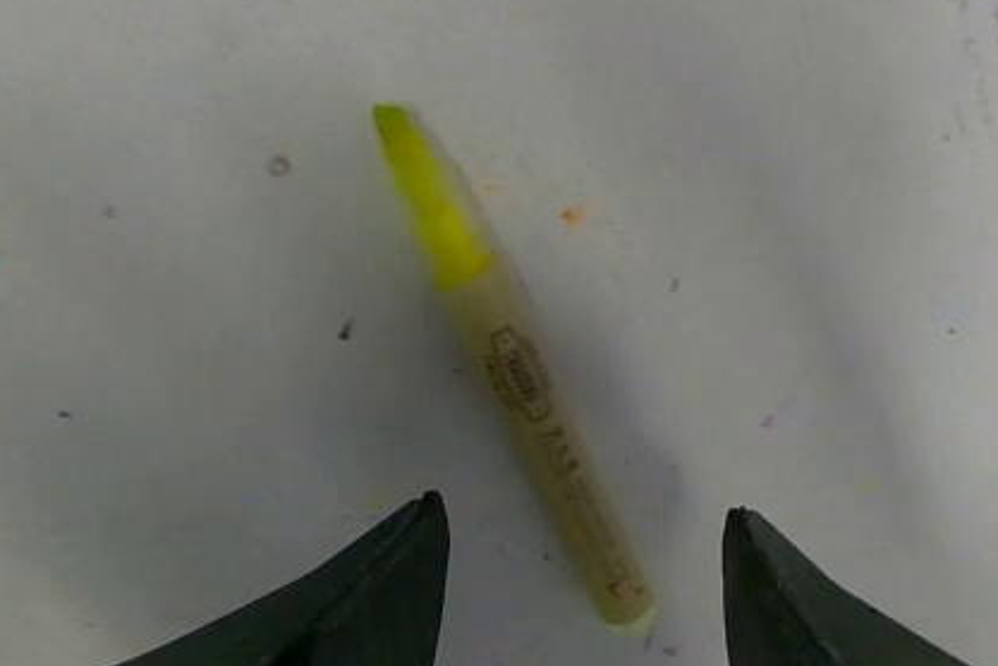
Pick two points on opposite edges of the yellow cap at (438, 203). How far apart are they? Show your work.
Actual span ~ 2.7 cm
Opposite edges: (399, 105), (468, 278)
Span in the image = sqrt((468 - 399)**2 + (278 - 105)**2) = 186 px
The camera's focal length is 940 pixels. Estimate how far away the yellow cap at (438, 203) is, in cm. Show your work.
Distance = focal length * actual span / span in the image = 940 * 2.7 / 186 = 13.6 cm
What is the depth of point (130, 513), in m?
0.144
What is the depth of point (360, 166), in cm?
13.2
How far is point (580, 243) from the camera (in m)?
0.149
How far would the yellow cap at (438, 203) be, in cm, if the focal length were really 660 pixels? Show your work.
Distance = focal length * actual span / span in the image = 660 * 2.7 / 186 = 9.6 cm
